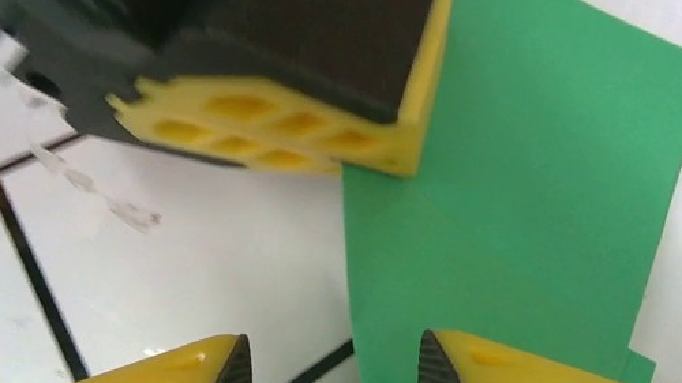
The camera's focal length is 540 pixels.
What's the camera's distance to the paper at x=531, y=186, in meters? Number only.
0.159

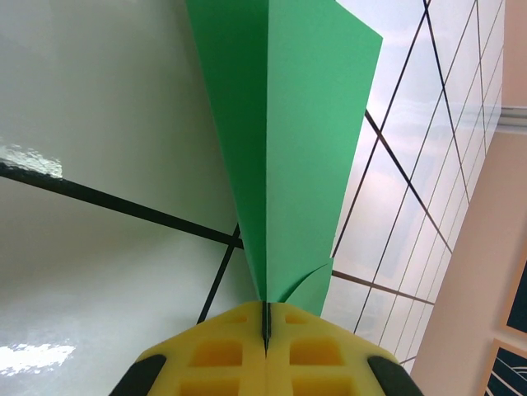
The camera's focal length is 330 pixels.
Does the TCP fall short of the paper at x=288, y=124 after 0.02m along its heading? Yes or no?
Yes

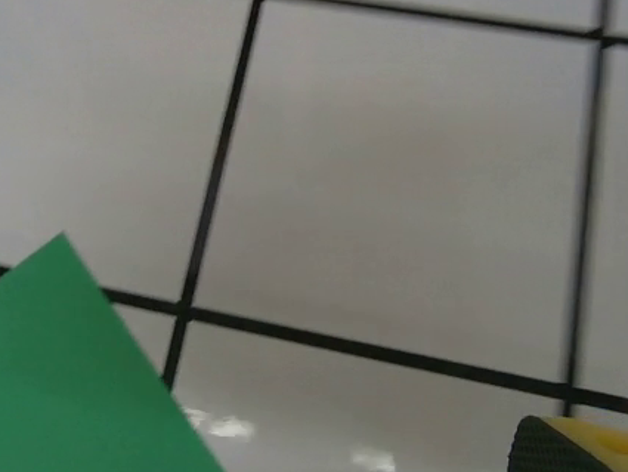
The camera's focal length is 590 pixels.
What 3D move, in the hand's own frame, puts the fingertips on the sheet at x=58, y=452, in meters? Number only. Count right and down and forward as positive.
[-0.049, +0.047, +0.043]

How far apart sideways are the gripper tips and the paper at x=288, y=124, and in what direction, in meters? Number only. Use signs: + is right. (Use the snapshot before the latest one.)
+0.008

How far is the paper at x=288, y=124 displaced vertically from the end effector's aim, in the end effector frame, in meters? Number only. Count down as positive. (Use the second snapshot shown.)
-0.045

